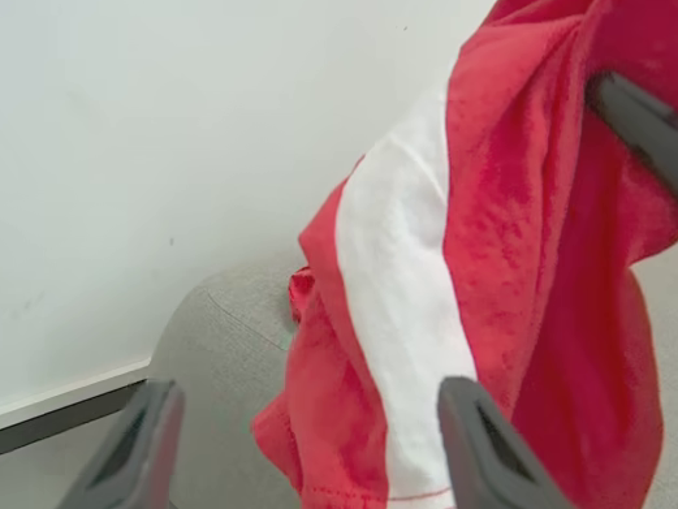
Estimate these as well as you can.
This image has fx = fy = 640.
Has the spot at <433, 44> got more than 60 cm of space between it and the camera?
(A) No (B) Yes
B
Which is at less depth: the spot at <100, 492> or the spot at <487, 293>?
(A) the spot at <100, 492> (B) the spot at <487, 293>
A
How far is the spot at <201, 194> away from the spot at <487, 293>?
(A) 33.0 cm (B) 72.2 cm (C) 15.1 cm (D) 6.9 cm
B
Is the spot at <633, 441> or is the spot at <44, 349> the farther one from the camera?
(A) the spot at <633, 441> (B) the spot at <44, 349>
B
Range to the spot at <201, 194>?
(A) 42.6 cm (B) 21.0 cm (C) 86.2 cm (D) 174.5 cm
C
